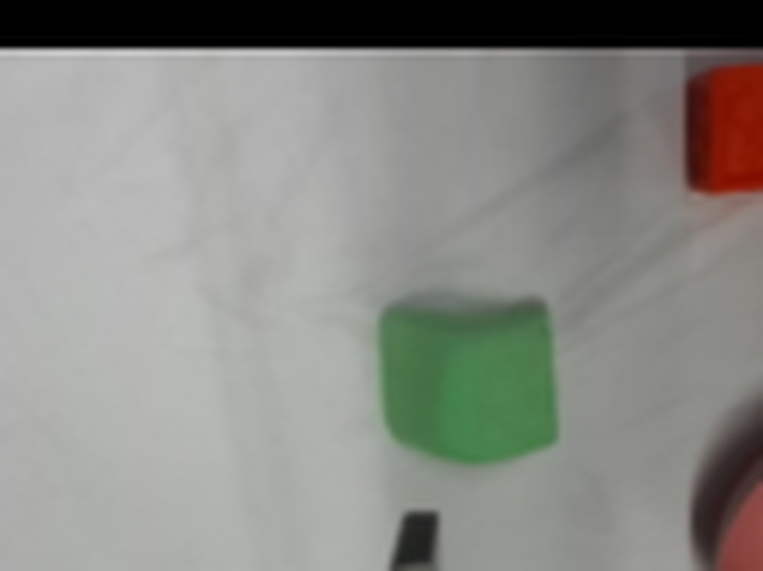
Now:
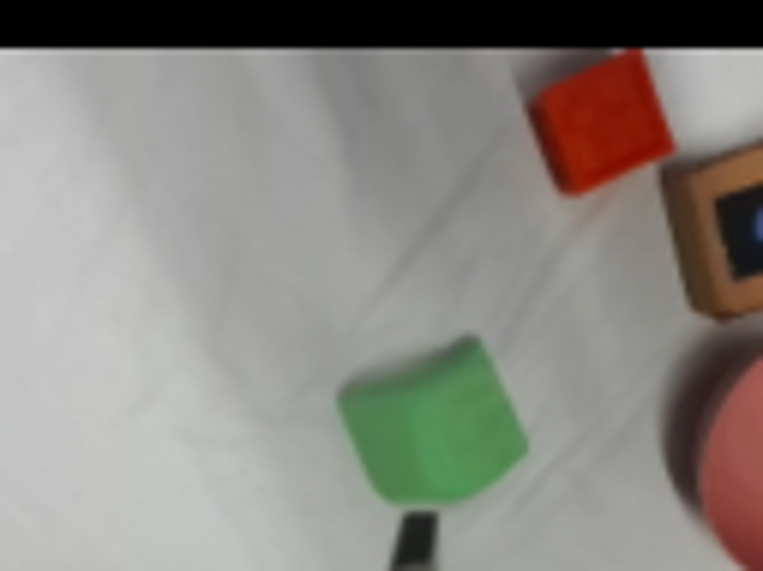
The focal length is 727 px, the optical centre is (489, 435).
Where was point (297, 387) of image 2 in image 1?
[344, 291]
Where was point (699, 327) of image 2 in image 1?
out of view
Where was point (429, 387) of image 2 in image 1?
[479, 340]
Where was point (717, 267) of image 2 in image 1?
out of view
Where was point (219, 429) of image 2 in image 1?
[251, 306]
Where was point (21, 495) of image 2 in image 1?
[30, 301]
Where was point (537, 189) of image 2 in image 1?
[666, 174]
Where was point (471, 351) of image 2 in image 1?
[534, 318]
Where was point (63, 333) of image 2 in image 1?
[127, 149]
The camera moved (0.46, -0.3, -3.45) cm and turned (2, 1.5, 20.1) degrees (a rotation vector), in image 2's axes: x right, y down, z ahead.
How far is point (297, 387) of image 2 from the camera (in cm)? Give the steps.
Same point in image 1: (344, 291)
Lens distortion: small
Corrected for the turn = (344, 291) rotated by (-2, -1.5, -20.1) degrees = (289, 378)
Shift in y = 378 - 387 = -9 px, too small to triangulate
Estimated depth ≈ 45.2 cm
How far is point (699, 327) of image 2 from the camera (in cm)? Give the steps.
Same point in image 1: out of view, so can't triangulate
Estimated depth ≈ 46.3 cm
